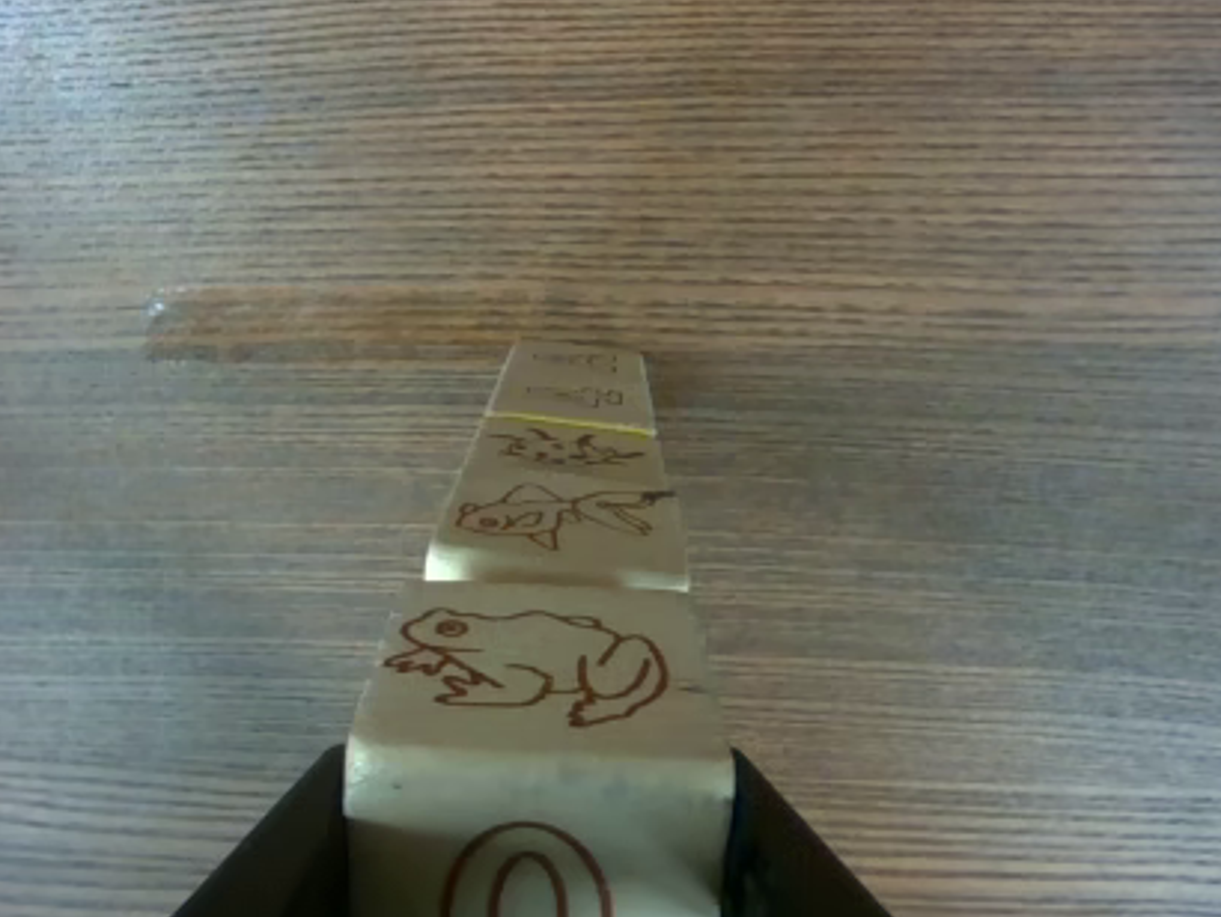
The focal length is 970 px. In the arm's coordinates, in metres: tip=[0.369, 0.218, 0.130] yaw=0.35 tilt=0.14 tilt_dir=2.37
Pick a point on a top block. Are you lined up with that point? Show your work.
Top block: at (567, 382)
Going straight down, the gripper lands at: (534, 792)
Offset right in the picture ≈ 0.000 m
Offset up in the picture ≈ 0.016 m
Picture right, in the arm's axes = (cos(yaw), sin(yaw)) = (cos(0.35), sin(0.35)) = (0.939, 0.343)
Picture up, in the arm's axes = (-sin(yaw), cos(yaw)) = (-0.343, 0.939)
Move = offset right × picture right + offset up × picture up = 0.000 × (0.939, 0.343) + 0.016 × (-0.343, 0.939) = (-0.005, 0.015) m
Goal = tip + move = (0.369, 0.218) + (-0.005, 0.015) = (0.364, 0.233) m
Length of the move = √((-0.005)² + 0.015²) = 0.016 m
Lined up (within 0.02 m)? 0.016 < 0.02, so yes
